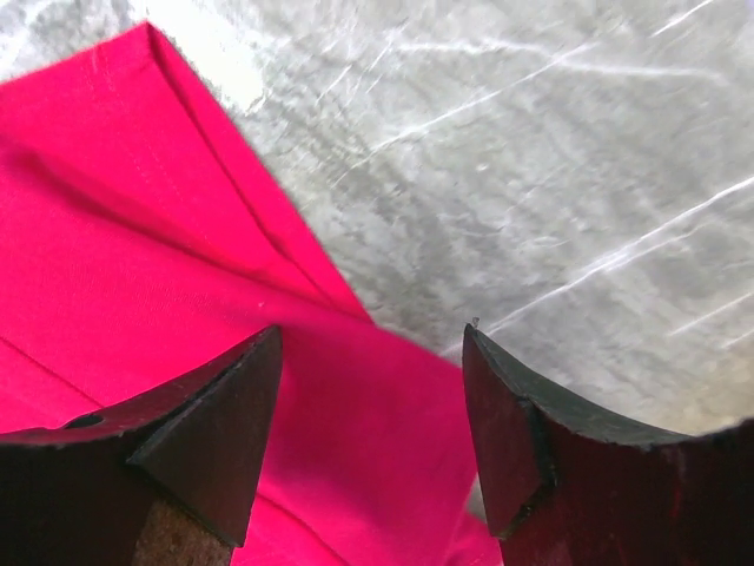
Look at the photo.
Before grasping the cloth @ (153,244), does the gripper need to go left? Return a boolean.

true

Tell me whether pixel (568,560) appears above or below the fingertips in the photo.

below

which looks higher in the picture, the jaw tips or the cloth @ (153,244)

the cloth @ (153,244)

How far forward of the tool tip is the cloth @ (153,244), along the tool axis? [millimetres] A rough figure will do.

22 mm

